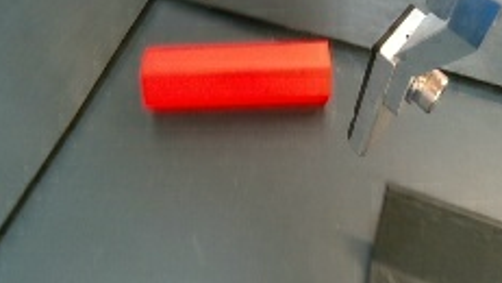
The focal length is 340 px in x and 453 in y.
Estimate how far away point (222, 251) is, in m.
0.234
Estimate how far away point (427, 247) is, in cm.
21.2
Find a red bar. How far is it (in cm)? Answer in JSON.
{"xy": [255, 75], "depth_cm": 26.7}
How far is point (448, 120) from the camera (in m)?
0.283
